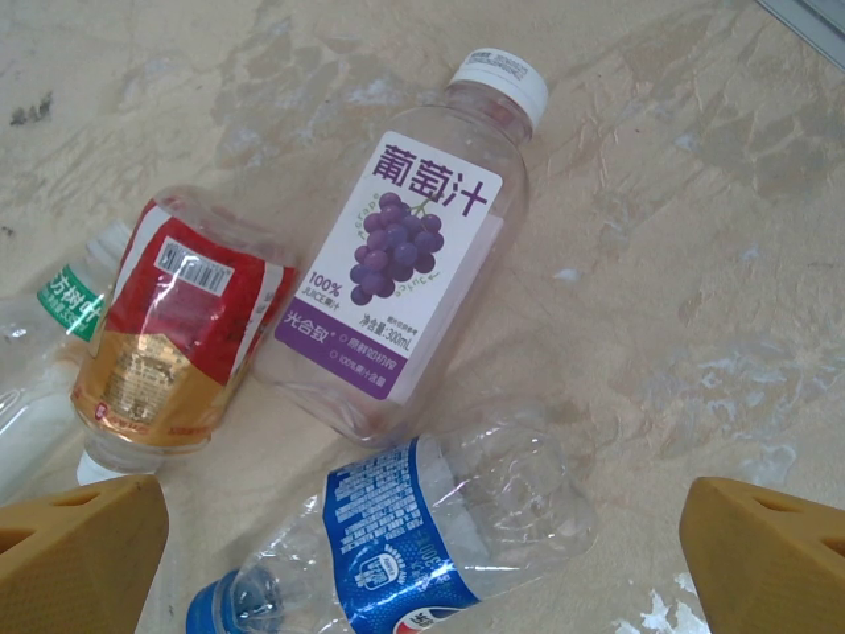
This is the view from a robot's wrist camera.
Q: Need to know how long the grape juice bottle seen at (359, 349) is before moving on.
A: 15.4 centimetres
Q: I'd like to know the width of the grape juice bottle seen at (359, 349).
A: 6.2 centimetres
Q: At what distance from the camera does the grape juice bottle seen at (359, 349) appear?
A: 18.9 centimetres
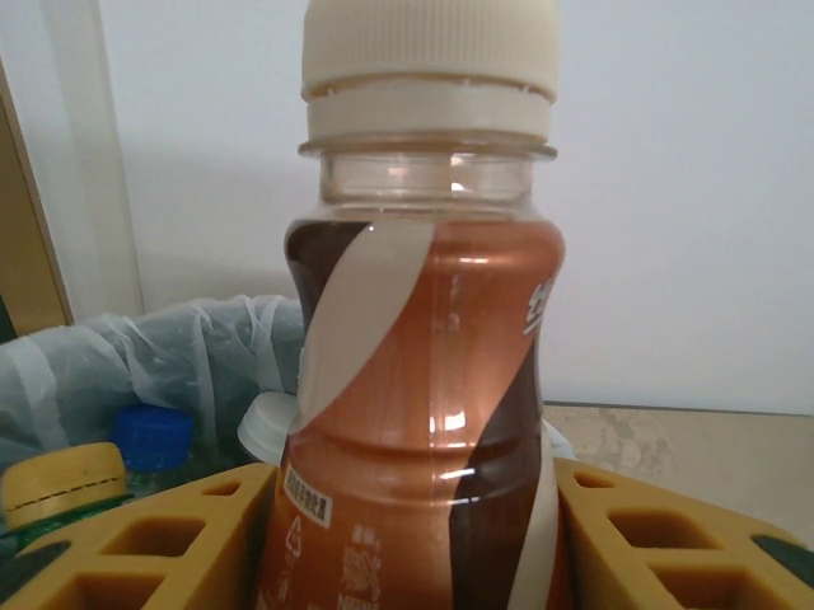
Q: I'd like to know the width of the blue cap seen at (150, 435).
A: 3.1 centimetres
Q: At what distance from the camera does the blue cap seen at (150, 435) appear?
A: 19.5 centimetres
